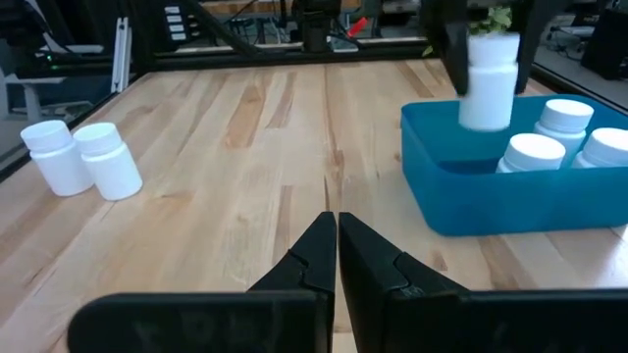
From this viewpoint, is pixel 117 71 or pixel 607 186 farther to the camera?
pixel 117 71

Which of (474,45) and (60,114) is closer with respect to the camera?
(474,45)

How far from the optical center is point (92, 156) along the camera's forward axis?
0.298 metres

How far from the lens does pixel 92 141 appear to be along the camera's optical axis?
0.288m

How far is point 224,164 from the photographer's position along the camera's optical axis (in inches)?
14.60

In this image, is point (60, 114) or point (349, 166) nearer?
point (349, 166)

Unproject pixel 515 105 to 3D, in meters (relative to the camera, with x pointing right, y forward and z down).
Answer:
(0.219, 0.341, -0.074)

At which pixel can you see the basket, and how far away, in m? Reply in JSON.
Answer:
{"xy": [510, 200], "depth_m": 0.237}

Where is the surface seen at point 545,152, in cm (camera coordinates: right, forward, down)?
(16.9, 23.0, -1.5)

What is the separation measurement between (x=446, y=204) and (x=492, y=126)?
0.262 ft

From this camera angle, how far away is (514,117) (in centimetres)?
34.7

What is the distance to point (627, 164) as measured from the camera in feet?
0.749

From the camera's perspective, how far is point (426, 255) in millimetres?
251

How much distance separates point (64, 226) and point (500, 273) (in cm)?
37.7

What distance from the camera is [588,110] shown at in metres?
0.268

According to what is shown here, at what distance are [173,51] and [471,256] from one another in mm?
743

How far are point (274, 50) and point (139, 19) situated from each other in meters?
0.270

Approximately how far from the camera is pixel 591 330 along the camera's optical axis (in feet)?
0.119
